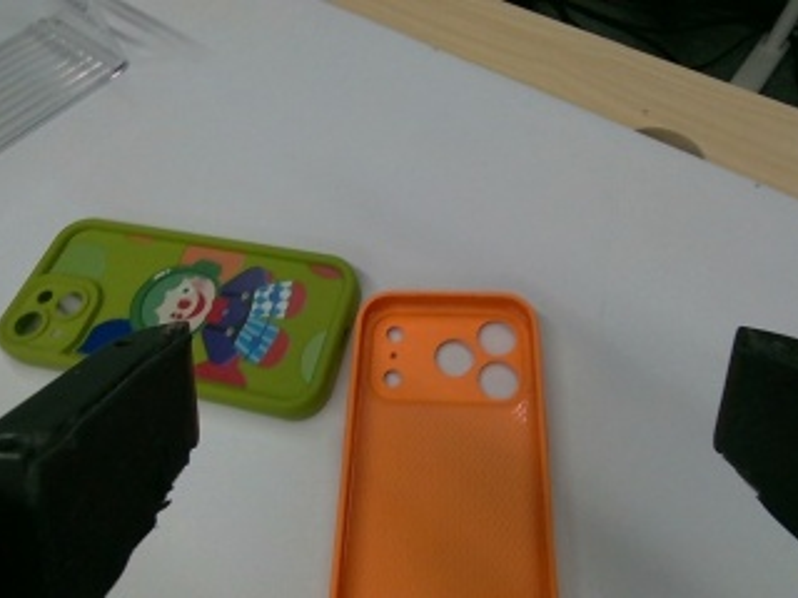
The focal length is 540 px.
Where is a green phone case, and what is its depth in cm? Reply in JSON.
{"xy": [183, 310], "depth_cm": 23.6}
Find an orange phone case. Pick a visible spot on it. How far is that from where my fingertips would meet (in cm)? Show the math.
Where the fingertips would meet: pixel (444, 330), depth ≈ 11.2 cm
Orange phone case: pixel (447, 474), depth ≈ 20.4 cm
Ahead = object depth - fingertip depth = 20.4 - 11.2 = 9.2 cm
Right of the fingertips ≈ 0.9 cm
Down from the fingertips ≈ 6.0 cm
Total distance = √(ahead² + right² + down²) = √(9.2² + 0.9² + 6.0²) = 11.0 cm
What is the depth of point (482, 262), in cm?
25.1
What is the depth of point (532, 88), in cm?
30.9
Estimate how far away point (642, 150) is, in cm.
27.8
